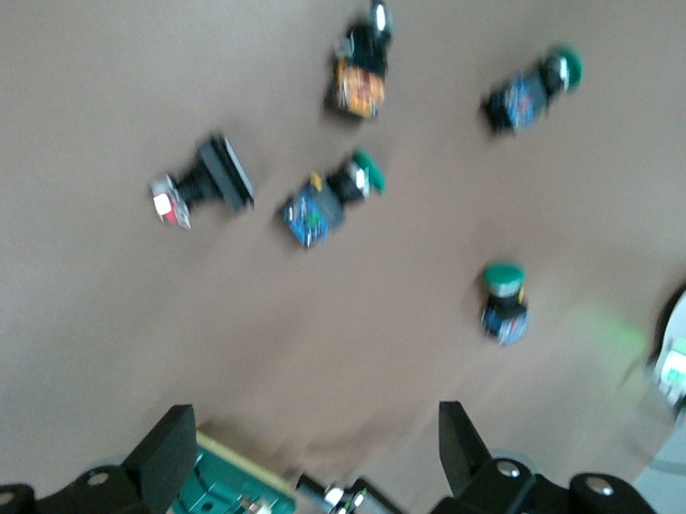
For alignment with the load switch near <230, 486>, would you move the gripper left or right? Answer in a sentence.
Relative to the end effector, the load switch near <230, 486> falls on the left.
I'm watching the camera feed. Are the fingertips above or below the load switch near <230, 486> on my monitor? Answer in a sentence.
The fingertips appear above the load switch near <230, 486> in the frame.
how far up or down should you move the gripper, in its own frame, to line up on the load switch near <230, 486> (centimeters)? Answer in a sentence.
For the arm to point straight at the load switch near <230, 486>, its up/down shift in the gripper's frame is 13.9 centimeters down.
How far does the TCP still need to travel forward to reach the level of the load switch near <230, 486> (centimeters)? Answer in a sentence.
Counting only the direction the gripper points, the load switch near <230, 486> is ahead of the jaw tips by 14.8 centimeters.
